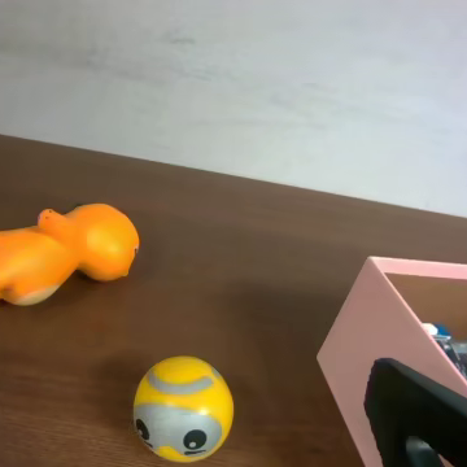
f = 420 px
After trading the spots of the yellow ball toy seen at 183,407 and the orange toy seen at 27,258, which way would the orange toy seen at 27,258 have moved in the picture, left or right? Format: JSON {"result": "right"}
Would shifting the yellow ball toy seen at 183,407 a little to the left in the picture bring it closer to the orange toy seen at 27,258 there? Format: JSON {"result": "yes"}
